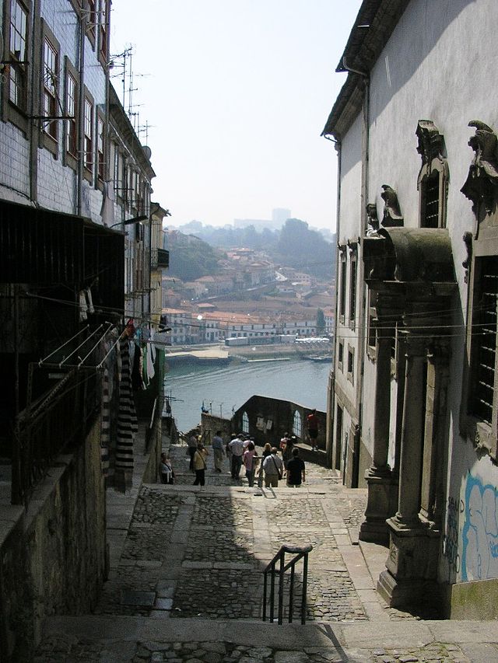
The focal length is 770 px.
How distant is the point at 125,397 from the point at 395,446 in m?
4.60

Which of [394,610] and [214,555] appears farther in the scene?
[214,555]

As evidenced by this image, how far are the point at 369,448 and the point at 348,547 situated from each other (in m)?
4.23

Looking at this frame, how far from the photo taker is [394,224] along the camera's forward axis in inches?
524

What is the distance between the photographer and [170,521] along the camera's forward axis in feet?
45.2

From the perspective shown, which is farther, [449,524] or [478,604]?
[449,524]

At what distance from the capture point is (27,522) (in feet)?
20.1

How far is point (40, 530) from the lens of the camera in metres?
6.58

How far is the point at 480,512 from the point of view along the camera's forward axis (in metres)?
8.46

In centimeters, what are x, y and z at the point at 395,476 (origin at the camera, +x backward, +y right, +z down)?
(-1295, 246, 243)

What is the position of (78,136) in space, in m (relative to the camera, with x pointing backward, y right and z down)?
(-14.61, -3.22, -3.70)

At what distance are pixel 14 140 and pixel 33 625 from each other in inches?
249

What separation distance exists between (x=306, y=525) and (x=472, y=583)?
581cm

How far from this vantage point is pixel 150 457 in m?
20.0

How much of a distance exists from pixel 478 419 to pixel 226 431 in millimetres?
29031

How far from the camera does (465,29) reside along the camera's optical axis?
929cm

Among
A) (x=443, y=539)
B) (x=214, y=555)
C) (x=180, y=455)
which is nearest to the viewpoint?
(x=443, y=539)

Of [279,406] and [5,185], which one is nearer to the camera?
[5,185]

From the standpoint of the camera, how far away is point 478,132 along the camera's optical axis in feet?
26.6

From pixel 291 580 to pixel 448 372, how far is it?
3.47 m

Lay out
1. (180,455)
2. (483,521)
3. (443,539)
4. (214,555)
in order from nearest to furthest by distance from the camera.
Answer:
(483,521) < (443,539) < (214,555) < (180,455)

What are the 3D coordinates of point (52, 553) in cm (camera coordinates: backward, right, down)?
(-705, -179, 203)

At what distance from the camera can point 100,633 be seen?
6707 mm
